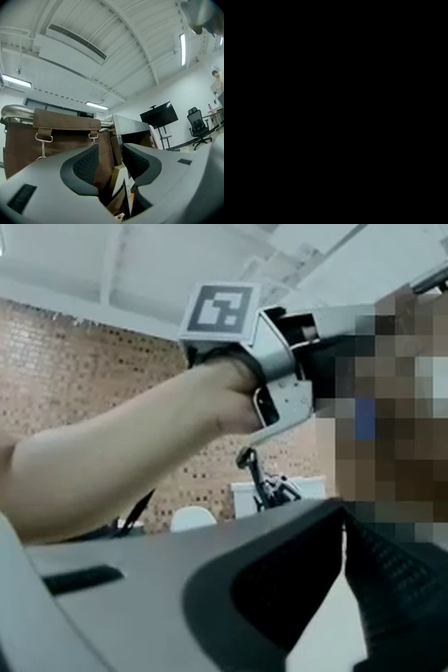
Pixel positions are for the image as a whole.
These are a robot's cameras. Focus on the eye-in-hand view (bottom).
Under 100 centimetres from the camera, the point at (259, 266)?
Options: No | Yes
No
